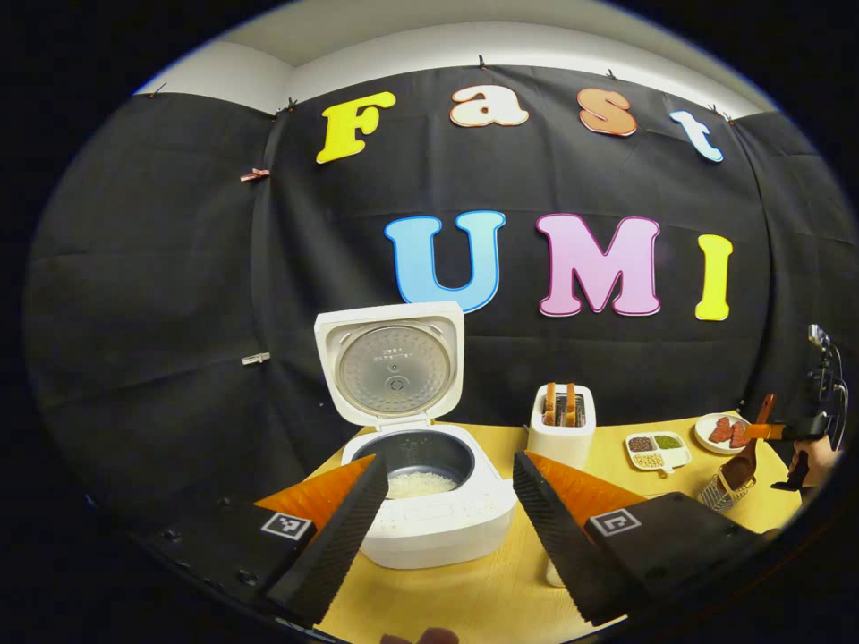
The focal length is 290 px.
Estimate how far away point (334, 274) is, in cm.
77.8
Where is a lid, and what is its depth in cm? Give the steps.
Pixel: (390, 347)
Endpoints: (323, 374), (463, 357)
Span in the image = √((463 − 323)² + (374 − 357)²) = 141 px
True span ≈ 23.6 cm
Depth = focal length × true span ÷ span in the image = 290 × 23.6 ÷ 141 = 48.5 cm
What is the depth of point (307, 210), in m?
0.754
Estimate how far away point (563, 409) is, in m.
0.504
